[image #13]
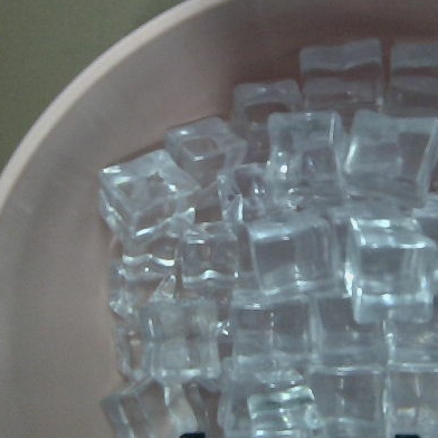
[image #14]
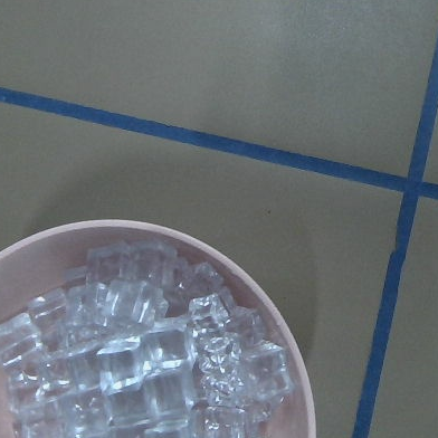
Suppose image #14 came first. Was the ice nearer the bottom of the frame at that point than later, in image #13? yes
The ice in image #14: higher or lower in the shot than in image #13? lower
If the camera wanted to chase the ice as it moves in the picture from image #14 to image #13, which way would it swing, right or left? right
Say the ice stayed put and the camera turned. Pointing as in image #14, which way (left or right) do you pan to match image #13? left
